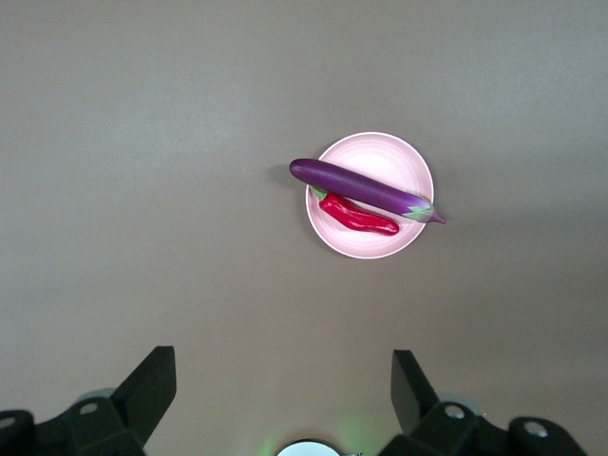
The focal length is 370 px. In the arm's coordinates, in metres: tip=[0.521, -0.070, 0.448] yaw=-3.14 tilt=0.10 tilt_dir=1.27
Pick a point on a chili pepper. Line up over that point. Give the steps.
Chili pepper: pixel (357, 218)
Spot straight below the gripper: (309, 219)
Error right in the picture ≈ 0.075 m
Error up in the picture ≈ 0.007 m
Picture right, in the arm's axes = (cos(yaw), sin(yaw)) = (cos(-3.14), sin(-3.14)) = (-1.000, -0.002)
Picture up, in the arm's axes = (-sin(yaw), cos(yaw)) = (0.002, -1.000)
Move = error right × picture right + error up × picture up = 0.075 × (-1.000, -0.002) + 0.007 × (0.002, -1.000) = (-0.075, -0.007) m
Goal = tip + move = (0.521, -0.070) + (-0.075, -0.007) = (0.446, -0.077) m
Length of the move = √((-0.075)² + (-0.007)²) = 0.075 m
Lined up already (within 0.02 m)? 0.075 ≥ 0.02, so no
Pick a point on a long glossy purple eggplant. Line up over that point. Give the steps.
Long glossy purple eggplant: pixel (345, 182)
Spot straight below the gripper: (309, 219)
Error right in the picture ≈ 0.055 m
Error up in the picture ≈ 0.063 m
Picture right, in the arm's axes = (cos(yaw), sin(yaw)) = (cos(-3.14), sin(-3.14)) = (-1.000, -0.002)
Picture up, in the arm's axes = (-sin(yaw), cos(yaw)) = (0.002, -1.000)
Move = error right × picture right + error up × picture up = 0.055 × (-1.000, -0.002) + 0.063 × (0.002, -1.000) = (-0.055, -0.063) m
Goal = tip + move = (0.521, -0.070) + (-0.055, -0.063) = (0.466, -0.133) m
Length of the move = √((-0.055)² + (-0.063)²) = 0.084 m
Lined up already (within 0.02 m)? 0.084 ≥ 0.02, so no
